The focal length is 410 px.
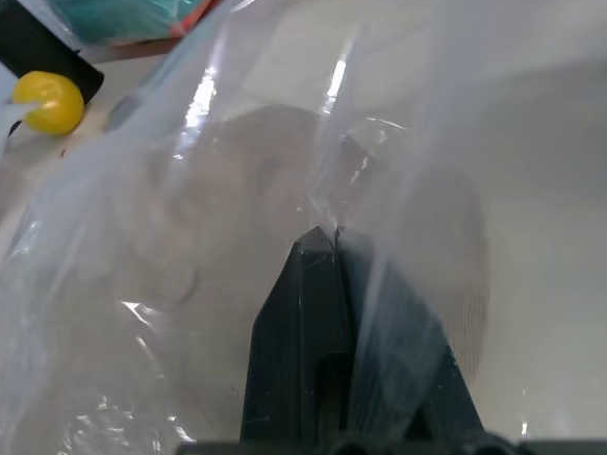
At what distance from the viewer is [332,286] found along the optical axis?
71mm

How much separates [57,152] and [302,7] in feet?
0.95

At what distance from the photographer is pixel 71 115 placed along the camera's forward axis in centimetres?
42.4

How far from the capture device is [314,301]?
0.223 ft

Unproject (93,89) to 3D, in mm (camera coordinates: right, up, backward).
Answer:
(-243, 160, -463)

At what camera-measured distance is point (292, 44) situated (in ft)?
1.06

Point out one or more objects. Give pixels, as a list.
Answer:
- beige-tan cap [225, 201]

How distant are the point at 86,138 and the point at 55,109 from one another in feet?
0.15

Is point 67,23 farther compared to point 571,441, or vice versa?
point 67,23

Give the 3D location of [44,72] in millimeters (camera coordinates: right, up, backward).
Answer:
(-276, 166, -426)

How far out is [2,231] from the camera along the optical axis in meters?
0.38

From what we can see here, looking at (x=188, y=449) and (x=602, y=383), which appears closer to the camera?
(x=188, y=449)

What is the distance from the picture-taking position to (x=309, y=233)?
0.299 feet

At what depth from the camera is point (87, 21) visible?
0.43 m

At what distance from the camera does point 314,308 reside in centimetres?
6.7

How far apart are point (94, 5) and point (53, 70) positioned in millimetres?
88
